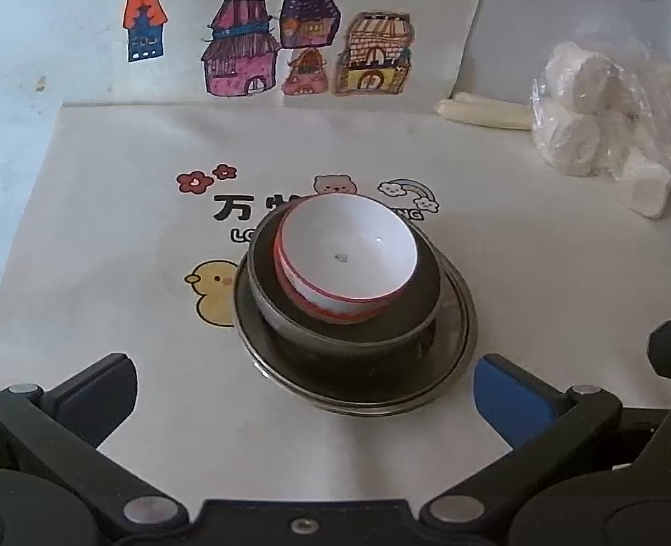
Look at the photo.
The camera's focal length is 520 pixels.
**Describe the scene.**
A stack of round dishes sits on a pale surface printed with cartoon pictures, with a red-rimmed white bowl on top. Colourful drawings of houses are at the back, and some white lumps in clear plastic are at the upper right. Dark gripper parts show along the bottom.

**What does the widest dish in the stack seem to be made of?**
It seems to be made of metal.

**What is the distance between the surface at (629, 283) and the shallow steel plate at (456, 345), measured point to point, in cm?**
23.6 centimeters

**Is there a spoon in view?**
No, there is no spoon in view.

